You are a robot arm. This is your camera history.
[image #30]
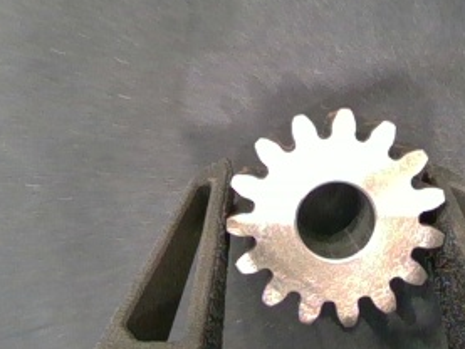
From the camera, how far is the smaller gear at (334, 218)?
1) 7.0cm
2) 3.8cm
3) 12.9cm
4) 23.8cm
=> 3
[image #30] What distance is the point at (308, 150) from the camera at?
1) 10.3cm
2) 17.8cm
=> 1
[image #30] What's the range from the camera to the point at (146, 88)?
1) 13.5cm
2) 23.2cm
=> 1
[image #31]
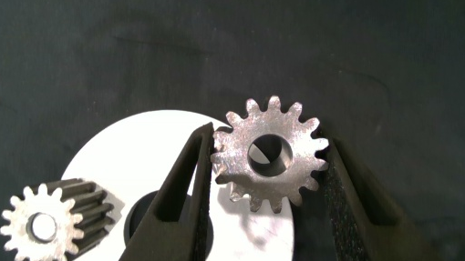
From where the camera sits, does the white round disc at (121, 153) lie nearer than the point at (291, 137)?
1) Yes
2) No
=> 2
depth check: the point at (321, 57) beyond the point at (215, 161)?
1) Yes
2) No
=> 1
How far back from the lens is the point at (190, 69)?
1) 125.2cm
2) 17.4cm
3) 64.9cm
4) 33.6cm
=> 2
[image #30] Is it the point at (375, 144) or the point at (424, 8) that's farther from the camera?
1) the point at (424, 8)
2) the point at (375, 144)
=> 1
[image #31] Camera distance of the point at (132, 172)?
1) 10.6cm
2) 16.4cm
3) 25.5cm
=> 2
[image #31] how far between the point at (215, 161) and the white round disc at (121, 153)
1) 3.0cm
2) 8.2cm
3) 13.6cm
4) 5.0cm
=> 2
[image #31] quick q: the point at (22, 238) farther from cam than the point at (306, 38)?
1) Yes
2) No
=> 2
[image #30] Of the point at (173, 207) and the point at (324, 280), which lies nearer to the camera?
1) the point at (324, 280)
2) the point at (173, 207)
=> 1
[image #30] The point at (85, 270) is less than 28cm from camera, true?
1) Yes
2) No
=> 1
